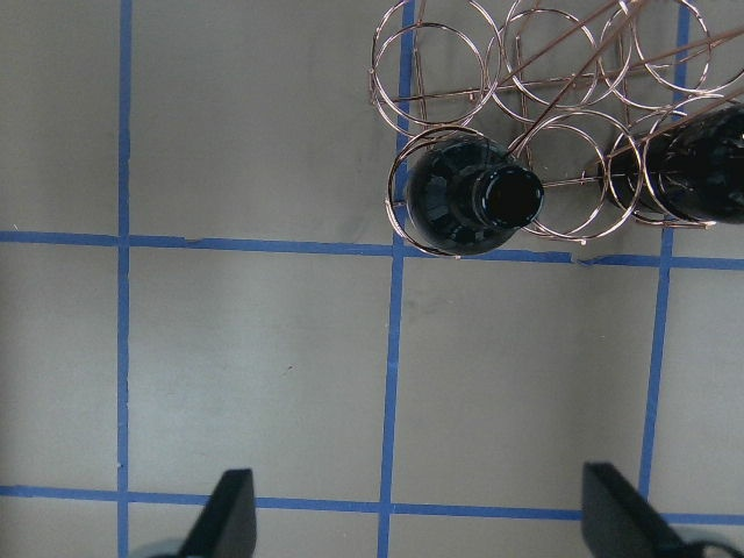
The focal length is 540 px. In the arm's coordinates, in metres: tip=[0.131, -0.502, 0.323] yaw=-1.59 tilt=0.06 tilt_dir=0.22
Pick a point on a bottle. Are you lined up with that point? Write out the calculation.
Bottle: pixel (695, 159)
Going straight down, the gripper lands at: (394, 330)
Offset right in the picture ≈ 0.182 m
Offset up in the picture ≈ 0.122 m
Picture right, in the arm's axes = (cos(yaw), sin(yaw)) = (cos(-1.59), sin(-1.59)) = (-0.019, -1.000)
Picture up, in the arm's axes = (-sin(yaw), cos(yaw)) = (1.000, -0.019)
Move = offset right · picture right + offset up · picture up = 0.182 · (-0.019, -1.000) + 0.122 · (1.000, -0.019) = (0.119, -0.184) m
New position = tip + move = (0.131, -0.502) + (0.119, -0.184) = (0.250, -0.686) m
Length of the move = √(0.119² + (-0.184)²) = 0.219 m
Lined up (within 0.02 m)? 0.219 ≥ 0.02, so no
